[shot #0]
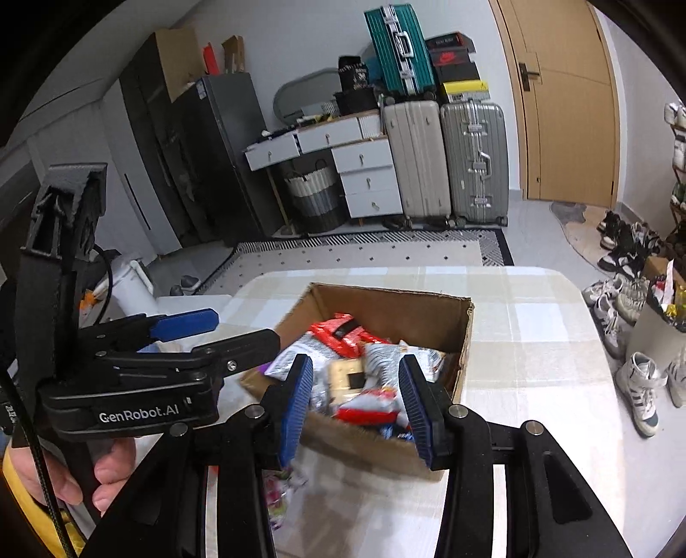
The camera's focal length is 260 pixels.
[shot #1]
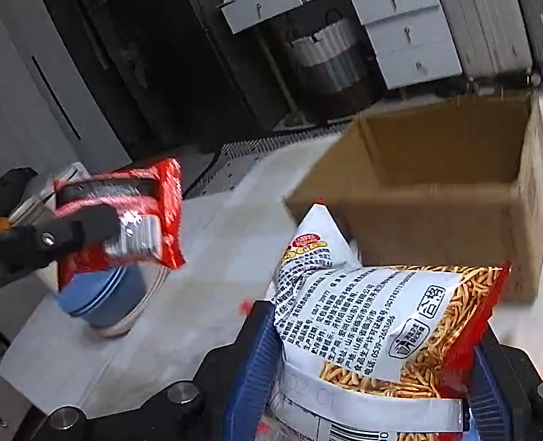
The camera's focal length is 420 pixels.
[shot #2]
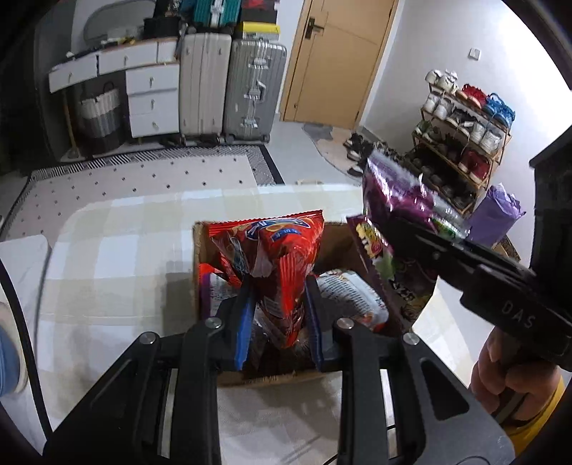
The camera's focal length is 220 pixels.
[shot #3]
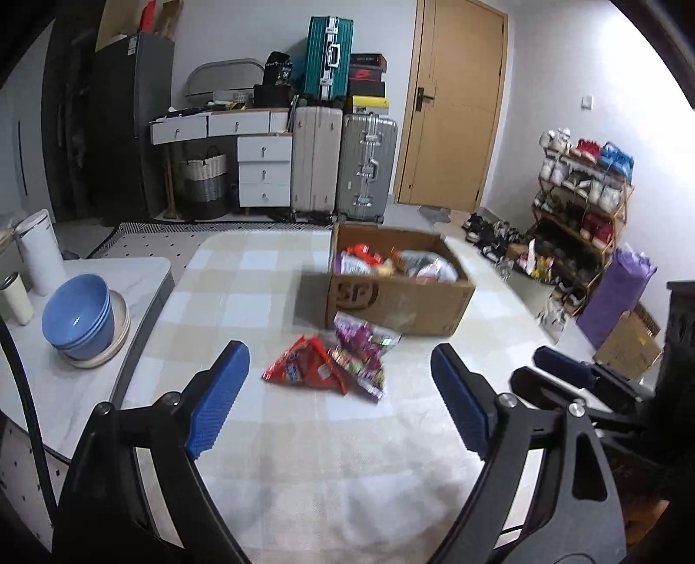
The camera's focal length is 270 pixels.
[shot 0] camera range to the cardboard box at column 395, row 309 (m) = 0.32
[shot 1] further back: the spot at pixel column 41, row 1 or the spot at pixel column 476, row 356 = spot at pixel column 41, row 1
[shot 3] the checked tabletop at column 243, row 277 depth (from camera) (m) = 0.54
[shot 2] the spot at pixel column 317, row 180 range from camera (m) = 1.58
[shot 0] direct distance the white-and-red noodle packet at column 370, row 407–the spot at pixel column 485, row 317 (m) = 0.27
